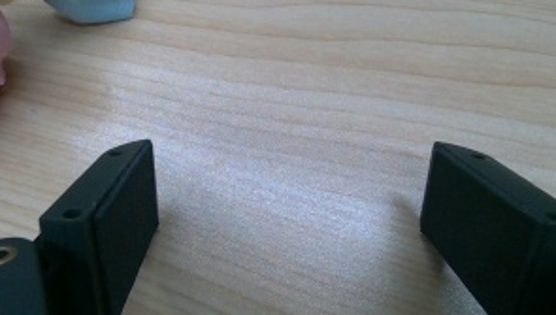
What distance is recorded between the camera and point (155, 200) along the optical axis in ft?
0.307

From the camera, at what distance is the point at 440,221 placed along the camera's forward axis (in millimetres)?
88

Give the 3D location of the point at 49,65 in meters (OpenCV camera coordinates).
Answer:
(-0.072, -0.029, 0.125)

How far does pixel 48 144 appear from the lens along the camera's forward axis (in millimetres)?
111

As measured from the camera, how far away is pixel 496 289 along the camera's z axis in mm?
71

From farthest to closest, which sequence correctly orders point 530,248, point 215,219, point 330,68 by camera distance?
point 330,68
point 215,219
point 530,248

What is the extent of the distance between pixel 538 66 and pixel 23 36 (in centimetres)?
16.5

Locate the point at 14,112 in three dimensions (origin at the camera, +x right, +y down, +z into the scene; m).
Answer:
(-0.078, -0.013, 0.116)

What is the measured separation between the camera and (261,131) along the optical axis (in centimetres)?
11.6

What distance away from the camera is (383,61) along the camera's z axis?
0.130 meters

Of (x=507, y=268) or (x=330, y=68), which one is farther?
(x=330, y=68)

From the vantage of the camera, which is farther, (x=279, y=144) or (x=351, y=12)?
(x=351, y=12)

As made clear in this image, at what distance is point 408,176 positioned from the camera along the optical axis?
111 mm

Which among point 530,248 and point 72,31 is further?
point 72,31

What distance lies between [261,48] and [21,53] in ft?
0.253

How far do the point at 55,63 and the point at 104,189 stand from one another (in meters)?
0.083

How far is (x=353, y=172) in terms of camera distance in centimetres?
11.1

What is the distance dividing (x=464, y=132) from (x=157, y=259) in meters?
0.090

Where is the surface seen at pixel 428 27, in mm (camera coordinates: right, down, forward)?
(50, -43, 137)

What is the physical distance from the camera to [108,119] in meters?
0.116

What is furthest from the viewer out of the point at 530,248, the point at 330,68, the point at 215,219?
the point at 330,68

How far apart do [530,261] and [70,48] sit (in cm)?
13.3

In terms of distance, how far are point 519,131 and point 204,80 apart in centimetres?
9.2
